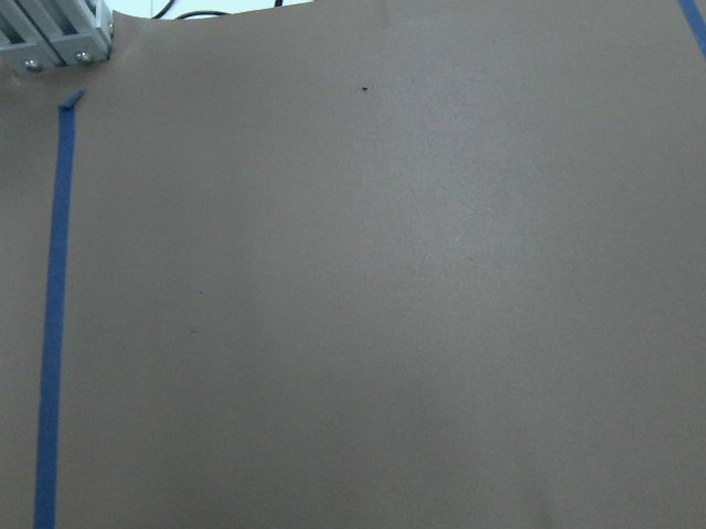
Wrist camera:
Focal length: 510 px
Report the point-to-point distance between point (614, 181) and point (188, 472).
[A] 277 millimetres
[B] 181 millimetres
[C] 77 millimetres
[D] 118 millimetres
[A]
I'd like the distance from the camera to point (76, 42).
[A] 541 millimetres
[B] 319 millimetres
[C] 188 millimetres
[B]
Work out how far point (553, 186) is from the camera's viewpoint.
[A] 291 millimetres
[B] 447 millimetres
[A]
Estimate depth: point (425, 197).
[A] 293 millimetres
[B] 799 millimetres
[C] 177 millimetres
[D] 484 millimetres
[A]
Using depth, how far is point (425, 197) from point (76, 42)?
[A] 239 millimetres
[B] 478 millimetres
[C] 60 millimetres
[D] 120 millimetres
[A]
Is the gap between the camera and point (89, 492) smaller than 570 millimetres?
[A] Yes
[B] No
[A]
